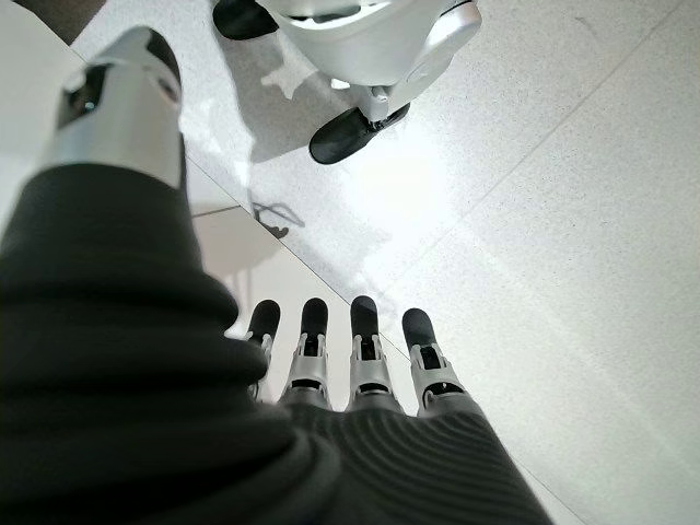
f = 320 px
Q: distance between pixel 569,383 and pixel 211,100? In inches, please. Leave out the unit. Answer: 30.4
Based on this photo, what's the distance between pixel 270,171 and pixel 491,409? In inches, please. Leave out the unit. Answer: 22.4
Pick the farther one: pixel 585,156 or pixel 491,409. Answer: pixel 491,409
Quick check: how far is pixel 550,361 from pixel 585,156? In inches, please. Leave out the unit. Answer: 13.4
Camera distance of pixel 550,361? In inches, please. Leave out the unit. Answer: 22.3
Tell me how far into the scene pixel 211,100 sits, measured from the camera. In inches, please. Leave out the unit. Answer: 20.1
